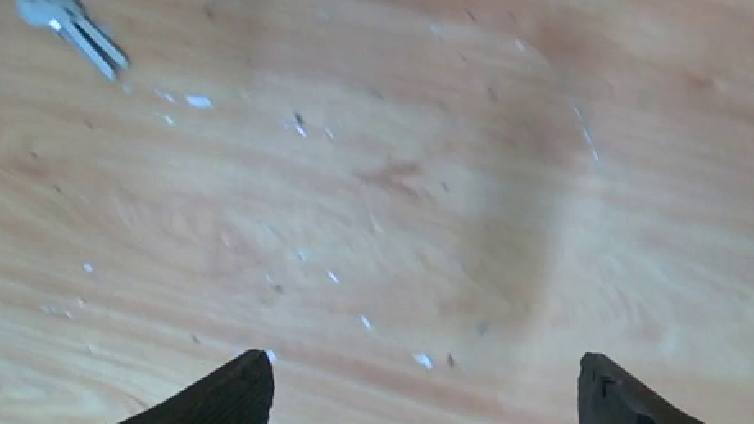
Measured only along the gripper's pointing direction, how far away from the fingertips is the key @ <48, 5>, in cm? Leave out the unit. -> 15
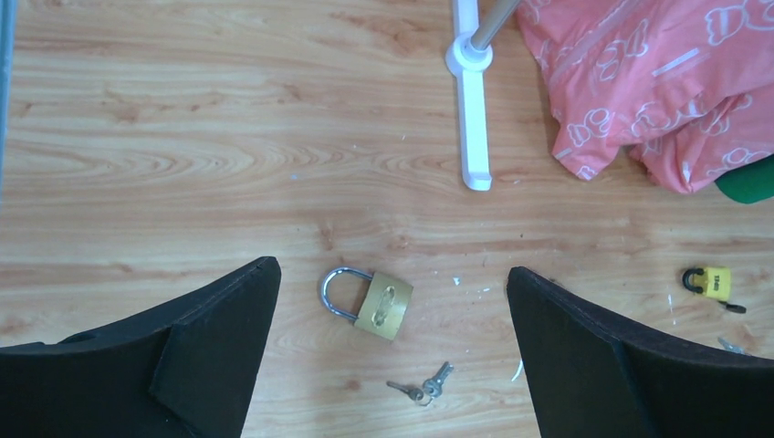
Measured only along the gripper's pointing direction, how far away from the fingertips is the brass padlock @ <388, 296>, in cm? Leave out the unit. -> 15
